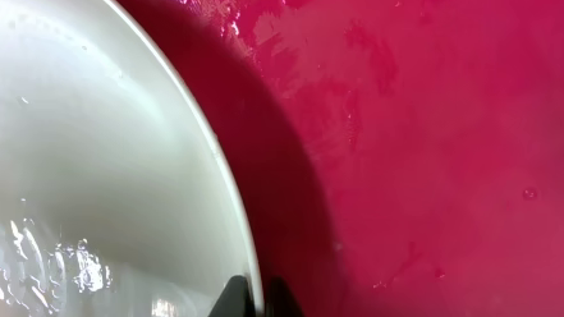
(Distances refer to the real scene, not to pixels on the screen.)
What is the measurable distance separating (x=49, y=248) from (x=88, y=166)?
2.8cm

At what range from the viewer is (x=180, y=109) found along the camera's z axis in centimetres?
9.4

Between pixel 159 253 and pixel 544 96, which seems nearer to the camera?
pixel 544 96

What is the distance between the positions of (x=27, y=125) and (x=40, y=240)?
0.032 meters

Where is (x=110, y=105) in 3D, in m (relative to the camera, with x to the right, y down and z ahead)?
(-0.042, -0.013, 0.099)

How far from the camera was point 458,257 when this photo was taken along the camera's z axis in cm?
9.1

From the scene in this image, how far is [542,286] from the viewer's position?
0.292ft

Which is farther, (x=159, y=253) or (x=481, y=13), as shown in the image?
(x=159, y=253)

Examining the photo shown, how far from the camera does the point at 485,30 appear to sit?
0.083 m

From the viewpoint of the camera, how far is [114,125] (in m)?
0.100

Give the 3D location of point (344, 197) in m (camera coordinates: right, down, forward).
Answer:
(0.014, 0.009, 0.094)

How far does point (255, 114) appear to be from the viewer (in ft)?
0.310

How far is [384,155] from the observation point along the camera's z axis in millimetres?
91

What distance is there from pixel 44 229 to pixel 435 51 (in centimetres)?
10.7

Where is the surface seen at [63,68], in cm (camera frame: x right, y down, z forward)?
(-5.5, -2.3, 10.0)

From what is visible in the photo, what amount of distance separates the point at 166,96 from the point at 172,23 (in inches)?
0.68

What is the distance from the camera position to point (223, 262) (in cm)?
9.9

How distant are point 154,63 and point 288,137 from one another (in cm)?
3.5

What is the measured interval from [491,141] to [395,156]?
1.9 cm

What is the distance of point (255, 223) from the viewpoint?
0.099m

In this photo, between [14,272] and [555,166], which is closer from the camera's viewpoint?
[555,166]
